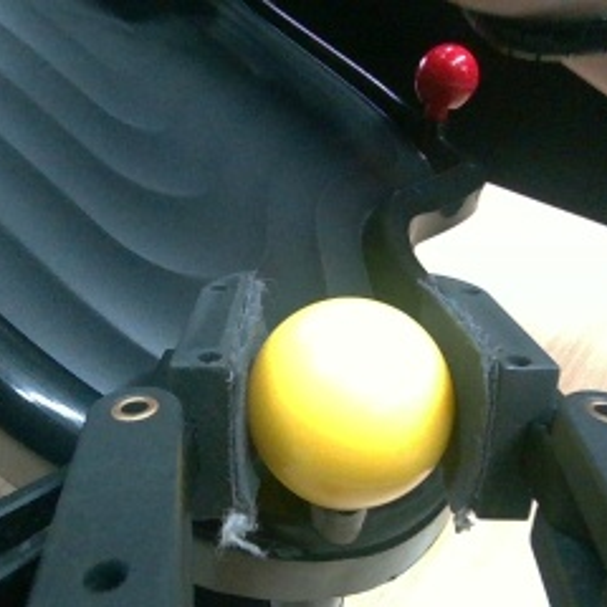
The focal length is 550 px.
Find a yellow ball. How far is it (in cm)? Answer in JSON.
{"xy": [350, 385], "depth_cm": 8.2}
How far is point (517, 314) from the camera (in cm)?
36.1
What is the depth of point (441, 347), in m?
0.095
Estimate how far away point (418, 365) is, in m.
0.086
